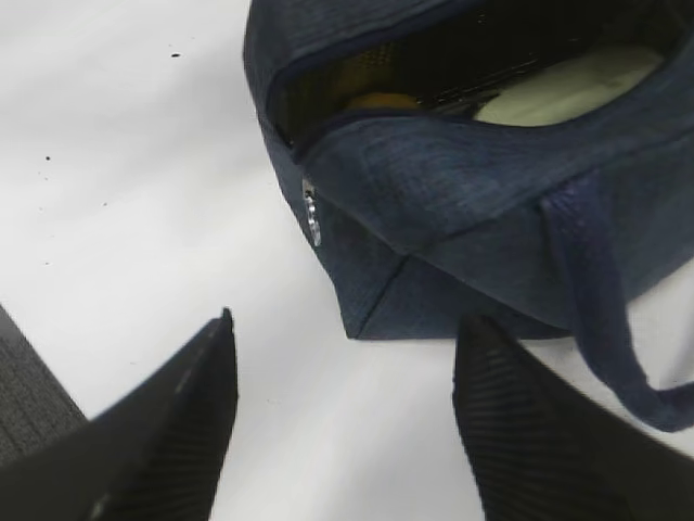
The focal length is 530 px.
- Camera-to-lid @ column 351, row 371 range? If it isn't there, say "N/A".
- N/A
